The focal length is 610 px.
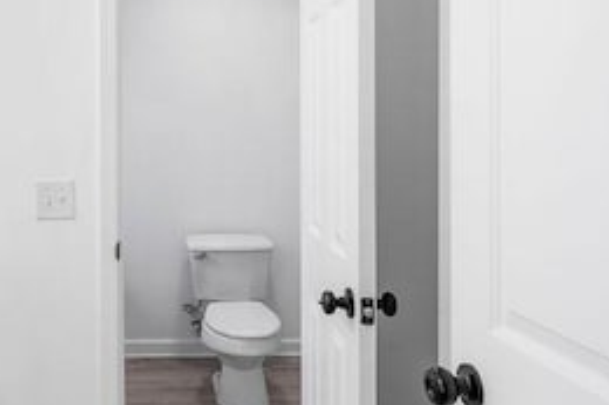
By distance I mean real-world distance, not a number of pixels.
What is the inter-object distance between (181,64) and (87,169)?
1.77 m

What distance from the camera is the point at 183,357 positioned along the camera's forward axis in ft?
11.6

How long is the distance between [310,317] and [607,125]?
1.23m

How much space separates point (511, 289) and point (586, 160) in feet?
0.72

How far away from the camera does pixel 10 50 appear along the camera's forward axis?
1.71m

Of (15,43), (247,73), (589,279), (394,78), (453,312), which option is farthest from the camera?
(247,73)

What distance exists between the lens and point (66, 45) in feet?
5.76

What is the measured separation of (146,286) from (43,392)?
167 centimetres

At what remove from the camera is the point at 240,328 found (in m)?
2.71

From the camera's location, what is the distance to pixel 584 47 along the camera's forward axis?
0.75 meters

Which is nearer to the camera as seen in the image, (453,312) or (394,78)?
(453,312)

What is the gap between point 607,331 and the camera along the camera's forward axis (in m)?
0.74

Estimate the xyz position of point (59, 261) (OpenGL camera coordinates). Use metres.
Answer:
(-0.78, -0.19, -1.81)

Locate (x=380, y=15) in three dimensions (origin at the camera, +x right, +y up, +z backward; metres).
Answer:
(0.21, 0.59, -2.01)

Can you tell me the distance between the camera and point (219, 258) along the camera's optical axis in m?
3.33

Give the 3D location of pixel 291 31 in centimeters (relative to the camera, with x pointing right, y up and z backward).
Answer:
(-11, 100, -359)

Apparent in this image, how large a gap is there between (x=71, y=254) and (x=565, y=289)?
4.71 ft

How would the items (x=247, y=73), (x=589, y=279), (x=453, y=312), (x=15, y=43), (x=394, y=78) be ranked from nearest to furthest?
(x=589, y=279) < (x=453, y=312) < (x=15, y=43) < (x=394, y=78) < (x=247, y=73)

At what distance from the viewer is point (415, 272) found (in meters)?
2.11

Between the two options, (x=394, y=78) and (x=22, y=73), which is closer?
(x=22, y=73)

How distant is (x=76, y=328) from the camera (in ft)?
6.02

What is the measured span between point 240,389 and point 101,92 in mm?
1660
